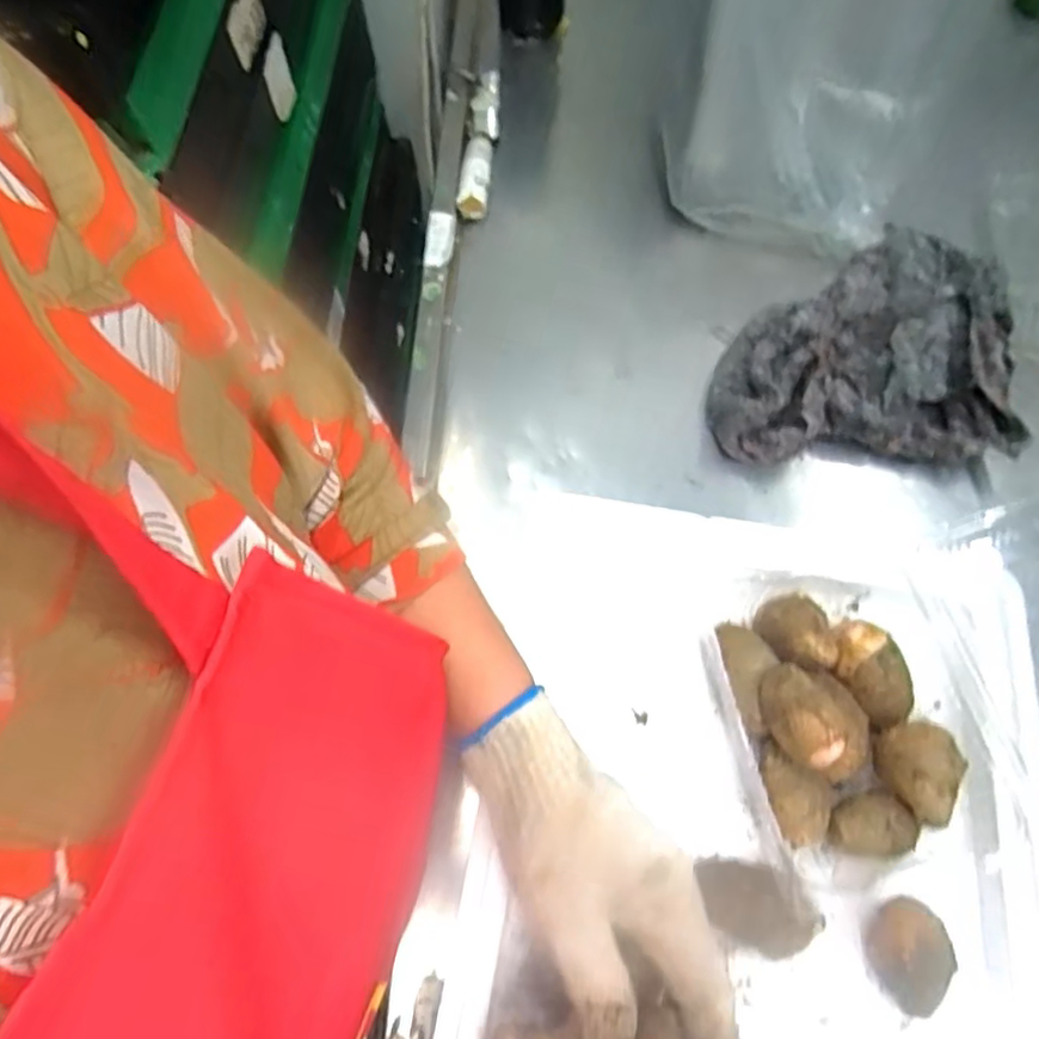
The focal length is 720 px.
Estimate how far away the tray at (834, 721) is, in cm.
40.2
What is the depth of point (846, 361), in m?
0.54
